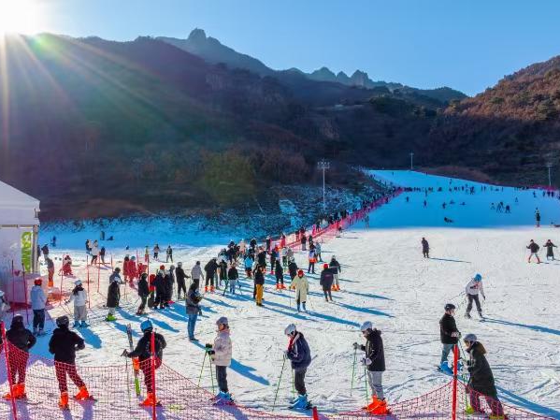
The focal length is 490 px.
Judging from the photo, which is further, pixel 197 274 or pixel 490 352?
pixel 197 274

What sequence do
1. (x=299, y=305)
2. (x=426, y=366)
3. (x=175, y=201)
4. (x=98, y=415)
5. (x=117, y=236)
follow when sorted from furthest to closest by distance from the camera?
(x=175, y=201), (x=117, y=236), (x=299, y=305), (x=426, y=366), (x=98, y=415)

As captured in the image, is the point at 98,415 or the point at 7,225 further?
the point at 7,225

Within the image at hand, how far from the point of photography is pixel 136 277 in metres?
19.8

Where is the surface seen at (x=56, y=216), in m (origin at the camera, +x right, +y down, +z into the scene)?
(-20.68, 0.61, 44.26)

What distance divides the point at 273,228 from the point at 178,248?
11.5 meters

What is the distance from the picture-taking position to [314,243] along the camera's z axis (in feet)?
75.7

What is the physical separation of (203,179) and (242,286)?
3713 cm

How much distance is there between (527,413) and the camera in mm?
6630

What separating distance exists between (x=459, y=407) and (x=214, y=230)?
3455 centimetres

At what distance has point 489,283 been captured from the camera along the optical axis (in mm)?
17229

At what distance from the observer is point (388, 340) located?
34.1 feet

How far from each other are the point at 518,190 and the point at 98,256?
46935 mm

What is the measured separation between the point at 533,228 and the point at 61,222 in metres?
37.9

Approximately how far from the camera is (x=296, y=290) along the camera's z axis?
43.4 ft

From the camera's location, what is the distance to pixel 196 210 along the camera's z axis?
43965 mm

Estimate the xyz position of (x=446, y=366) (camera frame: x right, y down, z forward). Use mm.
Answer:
(2868, 2697, 8480)

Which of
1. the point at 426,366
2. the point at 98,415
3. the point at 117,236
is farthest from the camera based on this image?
the point at 117,236

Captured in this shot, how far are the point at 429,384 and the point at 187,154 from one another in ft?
196

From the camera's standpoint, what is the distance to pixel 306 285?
13233 mm

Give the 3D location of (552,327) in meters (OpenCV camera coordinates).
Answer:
(6.25, 2.71, 11.37)

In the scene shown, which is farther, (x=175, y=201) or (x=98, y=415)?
(x=175, y=201)

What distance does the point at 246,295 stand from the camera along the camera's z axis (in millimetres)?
16066
